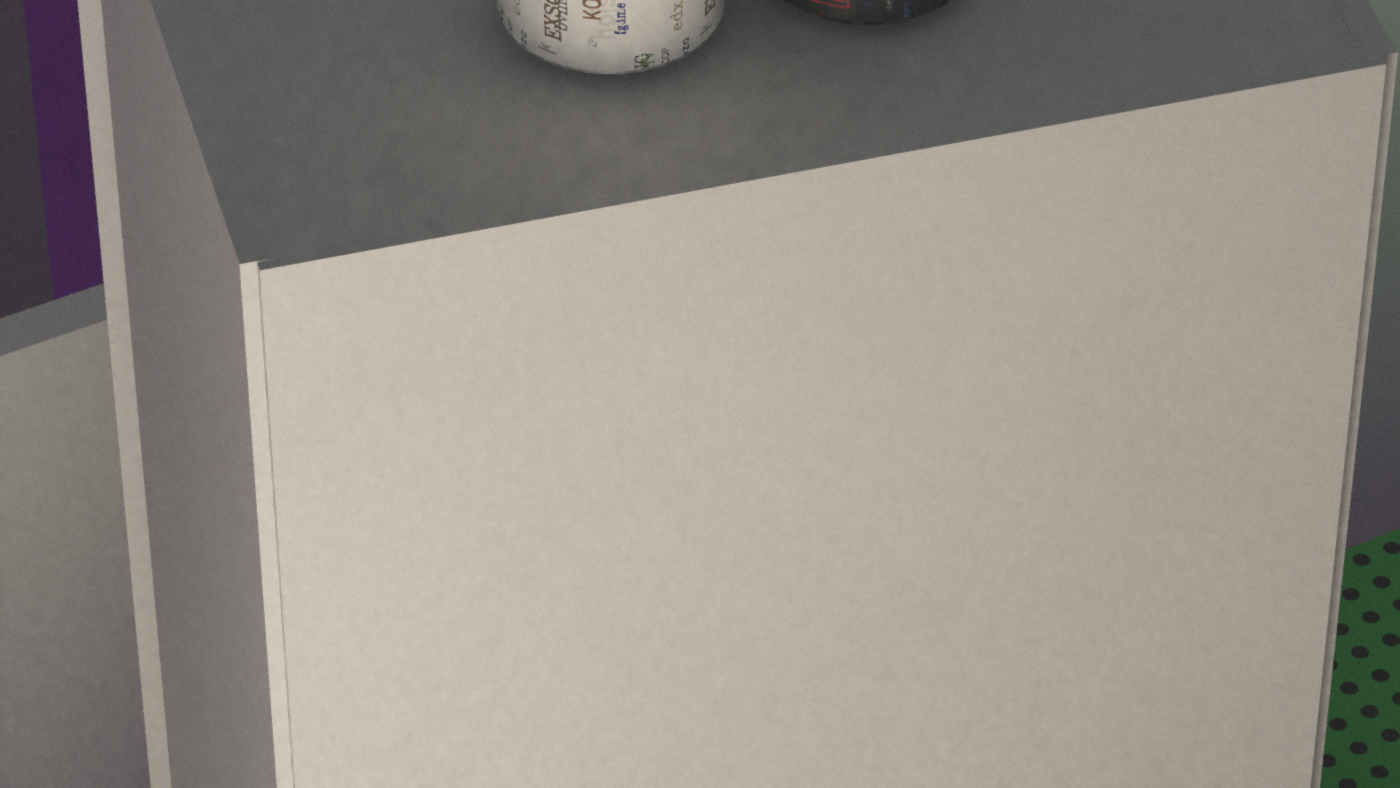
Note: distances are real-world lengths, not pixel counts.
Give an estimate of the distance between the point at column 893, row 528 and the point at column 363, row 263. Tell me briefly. Roughly 0.21 m in a straight line.
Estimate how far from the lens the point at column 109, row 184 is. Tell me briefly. Roughly 1.86 m from the viewpoint.
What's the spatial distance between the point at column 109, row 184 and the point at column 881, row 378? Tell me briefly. That's roughly 0.31 m.
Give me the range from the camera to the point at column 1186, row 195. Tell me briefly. It's 1.67 m away.
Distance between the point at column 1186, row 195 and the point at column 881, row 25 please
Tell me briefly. Close to 0.10 m.
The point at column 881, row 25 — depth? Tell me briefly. Roughly 1.67 m from the viewpoint.
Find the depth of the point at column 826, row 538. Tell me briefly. 1.72 m.
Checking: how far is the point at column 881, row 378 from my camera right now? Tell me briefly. Maybe 1.68 m.
